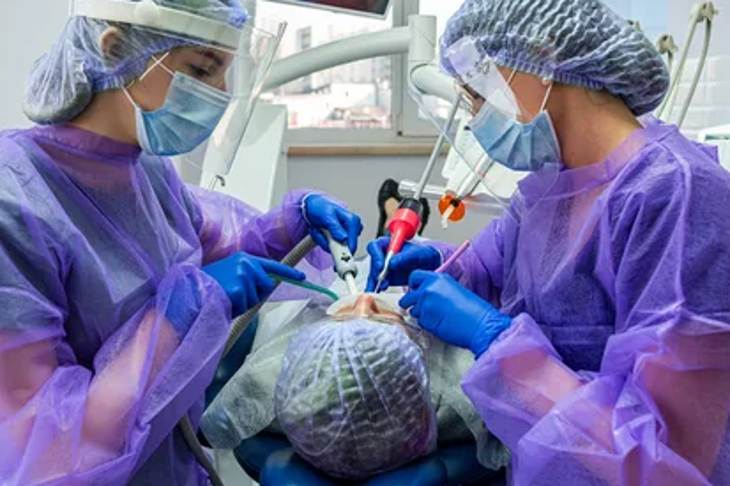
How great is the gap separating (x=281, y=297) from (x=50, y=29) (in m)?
1.25

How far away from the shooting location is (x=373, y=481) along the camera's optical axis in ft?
3.12

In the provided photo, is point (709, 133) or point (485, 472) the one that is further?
point (709, 133)

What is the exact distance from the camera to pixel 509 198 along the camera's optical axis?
1.27 metres

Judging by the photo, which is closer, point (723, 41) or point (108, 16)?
point (108, 16)

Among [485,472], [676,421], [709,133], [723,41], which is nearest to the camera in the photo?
[676,421]

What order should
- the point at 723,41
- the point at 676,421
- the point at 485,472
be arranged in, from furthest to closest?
the point at 723,41, the point at 485,472, the point at 676,421

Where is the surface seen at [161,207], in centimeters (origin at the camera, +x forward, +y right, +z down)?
(124, -33, -6)

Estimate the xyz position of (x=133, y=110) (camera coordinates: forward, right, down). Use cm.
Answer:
(105, -32, -18)

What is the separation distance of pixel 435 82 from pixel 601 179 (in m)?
0.70

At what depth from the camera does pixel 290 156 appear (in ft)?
11.0

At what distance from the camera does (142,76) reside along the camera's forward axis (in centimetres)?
103

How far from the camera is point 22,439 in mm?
882

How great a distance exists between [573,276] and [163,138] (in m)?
0.60

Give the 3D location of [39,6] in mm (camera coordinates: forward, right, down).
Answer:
(2097, -904, -658)

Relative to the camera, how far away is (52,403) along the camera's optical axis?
89cm

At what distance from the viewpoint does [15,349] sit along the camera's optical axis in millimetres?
900

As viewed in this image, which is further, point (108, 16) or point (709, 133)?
point (709, 133)

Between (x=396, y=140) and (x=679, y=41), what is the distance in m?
1.22

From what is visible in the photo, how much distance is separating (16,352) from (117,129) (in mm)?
337

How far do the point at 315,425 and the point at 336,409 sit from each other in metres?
0.04

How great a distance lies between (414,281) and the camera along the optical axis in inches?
45.8

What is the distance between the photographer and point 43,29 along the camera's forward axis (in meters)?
2.11
